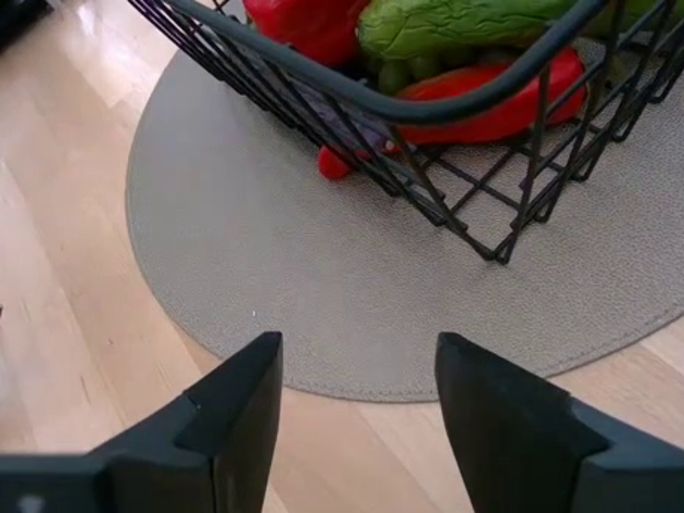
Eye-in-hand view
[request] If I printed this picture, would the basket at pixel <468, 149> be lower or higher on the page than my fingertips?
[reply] Higher.
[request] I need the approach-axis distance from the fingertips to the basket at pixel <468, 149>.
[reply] 5.9 inches.
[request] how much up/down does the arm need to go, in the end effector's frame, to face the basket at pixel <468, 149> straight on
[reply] Up by 1.1 inches.
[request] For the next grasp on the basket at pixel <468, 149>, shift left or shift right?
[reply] Right.
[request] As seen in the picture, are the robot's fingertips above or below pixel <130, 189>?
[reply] Below.
